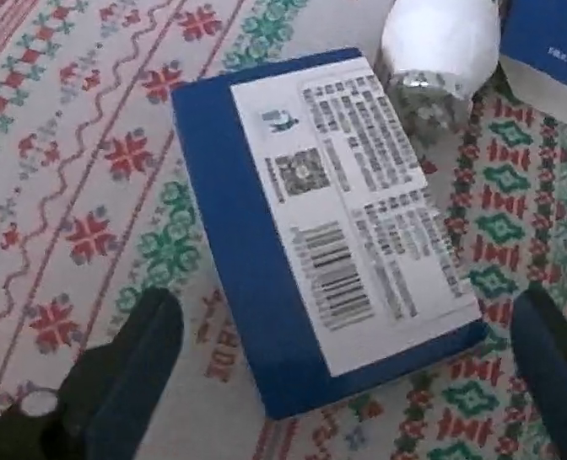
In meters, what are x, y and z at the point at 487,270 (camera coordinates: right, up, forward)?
(0.059, -0.013, 0.143)

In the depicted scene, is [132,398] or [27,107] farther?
[27,107]

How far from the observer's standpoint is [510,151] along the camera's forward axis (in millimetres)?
157

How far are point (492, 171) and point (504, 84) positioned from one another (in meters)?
0.04

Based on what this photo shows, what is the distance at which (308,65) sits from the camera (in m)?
0.14

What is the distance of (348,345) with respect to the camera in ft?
0.36

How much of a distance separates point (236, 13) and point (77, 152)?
74 mm

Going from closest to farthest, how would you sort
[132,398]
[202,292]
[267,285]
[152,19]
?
[132,398] → [267,285] → [202,292] → [152,19]

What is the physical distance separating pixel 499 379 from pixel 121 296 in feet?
0.35

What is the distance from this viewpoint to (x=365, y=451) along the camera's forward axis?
12.6cm

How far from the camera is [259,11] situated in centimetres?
17.4

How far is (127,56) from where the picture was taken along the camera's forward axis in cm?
16.6

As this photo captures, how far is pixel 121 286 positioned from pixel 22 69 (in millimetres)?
89

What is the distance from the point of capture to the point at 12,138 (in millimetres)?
154

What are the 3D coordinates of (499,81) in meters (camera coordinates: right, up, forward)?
(0.076, 0.052, 0.166)

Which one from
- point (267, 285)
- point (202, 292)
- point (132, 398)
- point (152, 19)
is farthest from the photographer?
point (152, 19)

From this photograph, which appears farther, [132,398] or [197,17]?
[197,17]

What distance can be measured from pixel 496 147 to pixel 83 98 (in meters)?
0.14

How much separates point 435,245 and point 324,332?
33 millimetres

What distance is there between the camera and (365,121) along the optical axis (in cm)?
12.9

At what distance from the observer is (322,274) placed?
4.54 inches

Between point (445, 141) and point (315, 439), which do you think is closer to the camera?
point (315, 439)

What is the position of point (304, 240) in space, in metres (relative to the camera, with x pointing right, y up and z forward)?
(0.005, -0.002, 0.117)
